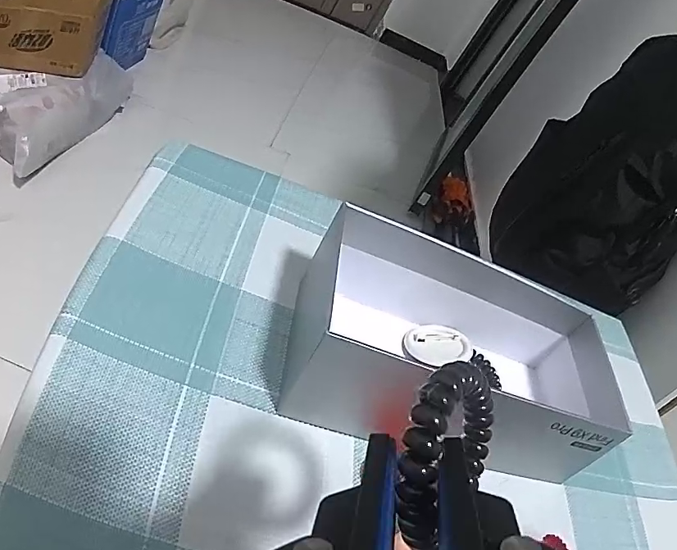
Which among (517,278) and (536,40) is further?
(536,40)

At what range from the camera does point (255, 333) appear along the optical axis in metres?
0.262

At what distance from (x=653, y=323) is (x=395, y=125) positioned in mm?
1242

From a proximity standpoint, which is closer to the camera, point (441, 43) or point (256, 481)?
point (256, 481)

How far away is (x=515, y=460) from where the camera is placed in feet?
0.818

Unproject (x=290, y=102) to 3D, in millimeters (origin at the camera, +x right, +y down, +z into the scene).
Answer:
(-153, -516, 1449)

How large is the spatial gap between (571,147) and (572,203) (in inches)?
3.94

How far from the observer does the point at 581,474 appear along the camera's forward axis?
281 millimetres

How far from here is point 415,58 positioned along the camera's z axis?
7.734ft

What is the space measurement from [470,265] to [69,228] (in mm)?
753

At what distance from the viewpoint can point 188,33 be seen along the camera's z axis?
5.013 ft

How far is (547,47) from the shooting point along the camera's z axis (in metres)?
1.229

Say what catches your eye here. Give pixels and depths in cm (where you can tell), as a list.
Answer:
- black bag [642, 165]: 48.2 cm
- grey box [323, 346]: 19.9 cm
- black spiral hair tie [450, 420]
- white round badge [433, 342]: 30.1 cm

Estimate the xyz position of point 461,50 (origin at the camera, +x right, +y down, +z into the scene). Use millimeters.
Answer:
(573, -1132, 2290)

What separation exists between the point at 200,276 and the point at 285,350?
0.206 ft

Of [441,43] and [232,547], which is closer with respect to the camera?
[232,547]

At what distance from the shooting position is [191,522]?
0.178 meters

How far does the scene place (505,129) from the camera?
1.306 meters
